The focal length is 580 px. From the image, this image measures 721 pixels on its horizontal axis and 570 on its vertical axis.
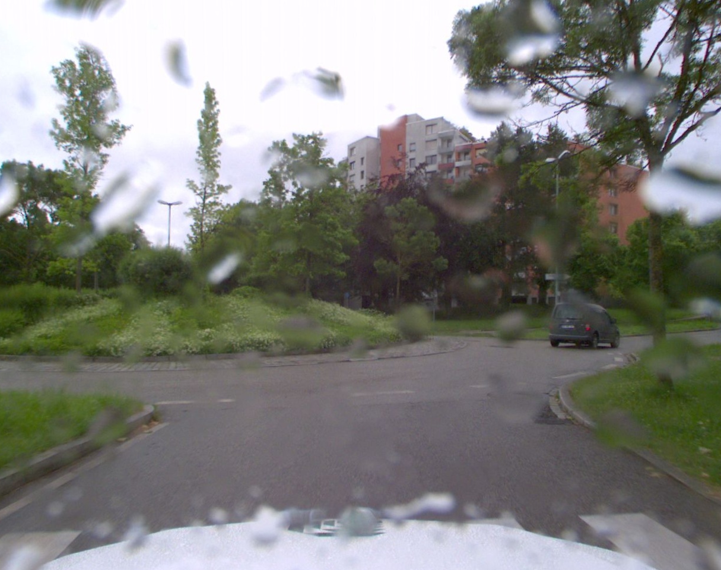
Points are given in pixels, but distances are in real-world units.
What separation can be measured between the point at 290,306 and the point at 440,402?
14.0 meters

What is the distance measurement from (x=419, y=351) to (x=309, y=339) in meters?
3.53

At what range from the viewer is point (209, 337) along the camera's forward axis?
55.1ft

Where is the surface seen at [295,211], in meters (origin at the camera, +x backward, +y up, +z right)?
(-25.29, 3.20, -2.94)

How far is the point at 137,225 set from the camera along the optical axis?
2910 inches

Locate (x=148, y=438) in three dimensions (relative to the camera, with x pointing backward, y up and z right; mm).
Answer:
(-6376, -1730, -2432)

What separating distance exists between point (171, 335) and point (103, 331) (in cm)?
257

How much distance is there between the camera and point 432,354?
17495 mm

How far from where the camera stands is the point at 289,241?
2554 centimetres

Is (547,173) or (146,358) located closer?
(547,173)

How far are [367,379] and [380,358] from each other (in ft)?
14.8

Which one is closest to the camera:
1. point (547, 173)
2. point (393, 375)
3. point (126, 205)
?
point (547, 173)

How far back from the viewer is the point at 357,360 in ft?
50.6

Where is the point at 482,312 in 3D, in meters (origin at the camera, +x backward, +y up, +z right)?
(-60.95, -2.83, 12.47)

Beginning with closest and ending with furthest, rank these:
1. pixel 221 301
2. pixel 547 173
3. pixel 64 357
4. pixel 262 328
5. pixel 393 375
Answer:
pixel 547 173
pixel 393 375
pixel 64 357
pixel 262 328
pixel 221 301

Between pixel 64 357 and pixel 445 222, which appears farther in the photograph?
pixel 445 222

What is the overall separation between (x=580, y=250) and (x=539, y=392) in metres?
37.7

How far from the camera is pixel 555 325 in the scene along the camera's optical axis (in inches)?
925

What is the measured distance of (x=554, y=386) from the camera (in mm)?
10939

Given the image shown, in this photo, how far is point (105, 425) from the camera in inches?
248

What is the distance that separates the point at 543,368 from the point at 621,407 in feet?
21.0

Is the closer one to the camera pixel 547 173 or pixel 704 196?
pixel 704 196

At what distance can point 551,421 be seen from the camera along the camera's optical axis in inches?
301
